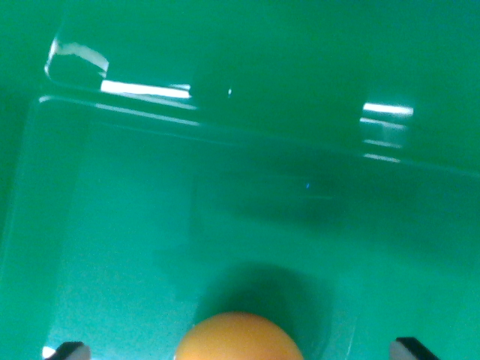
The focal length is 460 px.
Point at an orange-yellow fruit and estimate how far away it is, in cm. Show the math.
Pixel: (230, 335)
Opposite edges: (185, 336), (288, 336)
Apparent span = 288 − 185 = 103 px
Physical span ≈ 4.2 cm
Distance = focal length × physical span / apparent span = 460 × 4.2 / 103 = 18.8 cm
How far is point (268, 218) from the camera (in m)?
0.215
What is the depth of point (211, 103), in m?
0.205
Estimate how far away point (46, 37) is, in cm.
17.5
